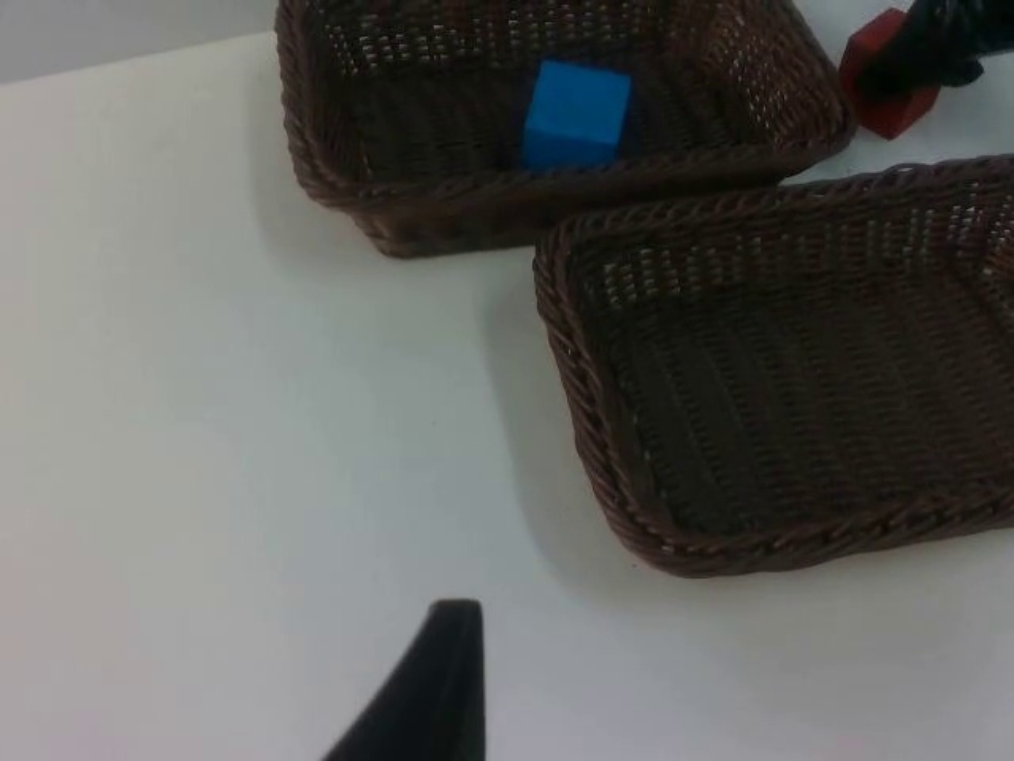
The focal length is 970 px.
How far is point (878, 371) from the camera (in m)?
0.483
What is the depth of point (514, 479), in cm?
45.6
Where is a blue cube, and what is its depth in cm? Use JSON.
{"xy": [579, 103], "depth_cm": 50.8}
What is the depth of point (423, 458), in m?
0.460
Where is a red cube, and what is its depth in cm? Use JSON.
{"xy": [889, 118], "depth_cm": 58.8}
